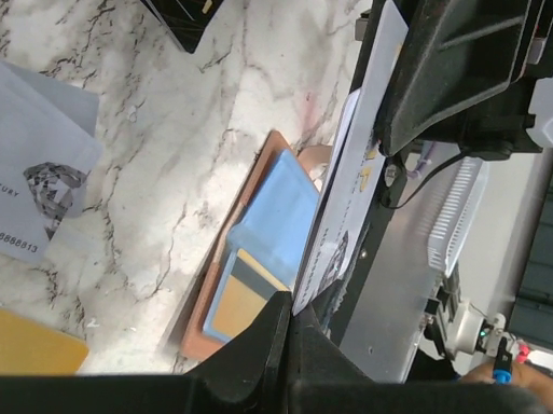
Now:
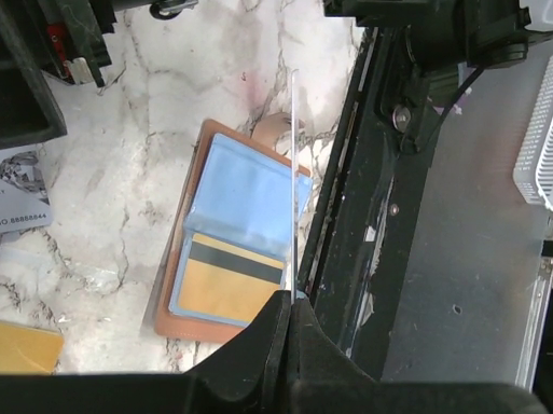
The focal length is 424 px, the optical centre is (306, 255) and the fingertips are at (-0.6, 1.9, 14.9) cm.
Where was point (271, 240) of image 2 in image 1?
[285, 266]
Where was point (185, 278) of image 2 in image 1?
[223, 296]
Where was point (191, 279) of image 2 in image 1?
[226, 297]
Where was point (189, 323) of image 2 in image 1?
[212, 345]
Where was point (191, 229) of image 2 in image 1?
[235, 242]
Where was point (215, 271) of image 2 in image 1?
[244, 291]
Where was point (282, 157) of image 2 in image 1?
[315, 186]
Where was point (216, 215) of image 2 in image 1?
[258, 231]
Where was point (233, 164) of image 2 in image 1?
[287, 183]
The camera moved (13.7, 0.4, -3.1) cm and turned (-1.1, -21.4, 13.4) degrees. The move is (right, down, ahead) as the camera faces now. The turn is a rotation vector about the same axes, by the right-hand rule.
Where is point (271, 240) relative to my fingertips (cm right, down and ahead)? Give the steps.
Same point in image 1: (285, 266)
Lens distortion: small
Without the rotation = (285, 266) rotated by (1.1, 21.4, -13.4) degrees = (449, 244)
Shift in x = 449 - 271 = 178 px
Pixels from centre = 449 - 306 = 143 px
Depth = (focal length · move right - pixels from centre · move ahead) / shift = (424 · 13.7 - 143 · (-3.1)) / 178 = (5808.8 - (-443.3)) / 178 = 6252.1 / 178 = 35.1 cm
Right of the camera = (x - centre x) · depth / focal length = (271 - 306) · 35.1 / 424 = -2.9 cm
Down from the camera = (y - centre y) · depth / focal length = (240 - 255) · 35.1 / 424 = -1.2 cm
Offset = (right, down, depth) - fingertips = (-2.9, -1.2, 35.1) - (-0.6, 1.9, 14.9) = (-2.3, -3.1, 20.2) cm
Would closing now pinch that exact spot? no
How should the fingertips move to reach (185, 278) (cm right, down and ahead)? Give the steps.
Same point in image 1: (223, 296)
Lens distortion: small
Without the rotation = (223, 296) rotated by (1.1, 21.4, -13.4) degrees = (393, 287)
Shift in x = 393 - 185 = 208 px
Pixels from centre = 393 - 306 = 87 px
Depth = (focal length · move right - pixels from centre · move ahead) / shift = (424 · 13.7 - 87 · (-3.1)) / 208 = (5808.8 - (-269.7)) / 208 = 6078.5 / 208 = 29.2 cm
Right of the camera = (x - centre x) · depth / focal length = (185 - 306) · 29.2 / 424 = -8.3 cm
Down from the camera = (y - centre y) · depth / focal length = (278 - 255) · 29.2 / 424 = 1.6 cm
Offset = (right, down, depth) - fingertips = (-8.3, 1.6, 29.2) - (-0.6, 1.9, 14.9) = (-7.7, -0.3, 14.3) cm
Would closing now pinch that exact spot? no
